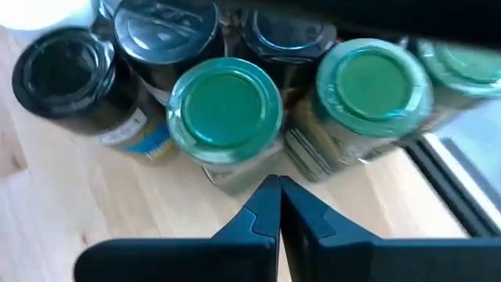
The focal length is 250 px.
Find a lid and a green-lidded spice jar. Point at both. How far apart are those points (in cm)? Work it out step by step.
Lid: pixel (225, 102), depth ≈ 9.5 cm
Green-lidded spice jar: pixel (369, 106), depth ≈ 9.6 cm
Difference in the image plane ≈ 5.5 cm
Depth difference = 9.6 − 9.5 = 0.1 cm
Distance = √(difference in the image plane² + depth difference²) = √(5.5² + 0.1²) = 5.5 cm
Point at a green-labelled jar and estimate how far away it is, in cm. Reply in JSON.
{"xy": [463, 67], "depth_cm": 10.0}
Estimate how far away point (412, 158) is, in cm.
21.7
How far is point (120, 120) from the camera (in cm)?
12.3
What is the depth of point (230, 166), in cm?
9.3
